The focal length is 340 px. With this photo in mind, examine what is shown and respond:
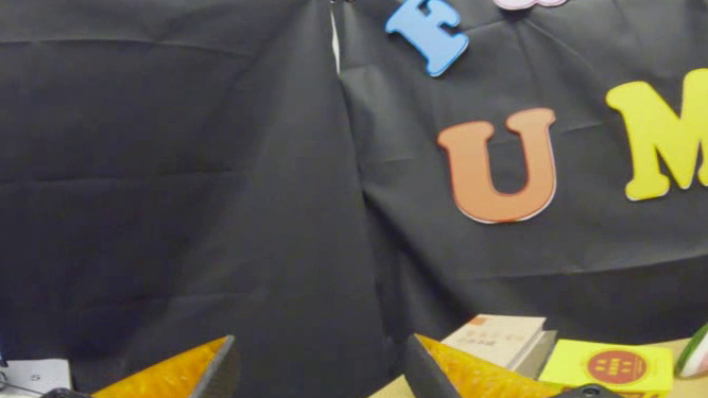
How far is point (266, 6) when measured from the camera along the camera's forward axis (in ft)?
3.006

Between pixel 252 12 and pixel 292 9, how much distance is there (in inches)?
7.25

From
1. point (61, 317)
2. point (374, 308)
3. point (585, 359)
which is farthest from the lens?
point (374, 308)

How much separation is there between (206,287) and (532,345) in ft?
2.530

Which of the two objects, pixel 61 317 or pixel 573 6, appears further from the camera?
pixel 573 6

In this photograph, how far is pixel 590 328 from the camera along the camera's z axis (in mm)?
656

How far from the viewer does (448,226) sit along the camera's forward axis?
952 millimetres

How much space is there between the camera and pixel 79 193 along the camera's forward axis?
1.933 ft

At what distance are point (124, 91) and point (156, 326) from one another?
0.677 m

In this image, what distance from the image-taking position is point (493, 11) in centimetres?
80.4

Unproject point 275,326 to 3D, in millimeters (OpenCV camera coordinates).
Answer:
(-208, 401, 856)

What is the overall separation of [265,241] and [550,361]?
74.9 cm

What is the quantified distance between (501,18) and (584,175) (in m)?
0.557

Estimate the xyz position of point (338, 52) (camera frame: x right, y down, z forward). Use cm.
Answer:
(-5.0, -60.2, 112.5)

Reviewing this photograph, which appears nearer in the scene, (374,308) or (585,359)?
(585,359)

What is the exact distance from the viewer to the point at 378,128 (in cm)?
106.8

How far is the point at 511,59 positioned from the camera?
2.646ft

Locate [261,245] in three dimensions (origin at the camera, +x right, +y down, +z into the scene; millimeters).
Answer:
(-242, 143, 873)

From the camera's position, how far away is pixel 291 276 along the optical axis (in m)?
0.908

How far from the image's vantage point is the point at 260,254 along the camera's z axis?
0.869 meters

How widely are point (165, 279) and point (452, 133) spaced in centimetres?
90.4

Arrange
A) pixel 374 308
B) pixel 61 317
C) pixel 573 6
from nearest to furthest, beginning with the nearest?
pixel 61 317 < pixel 573 6 < pixel 374 308
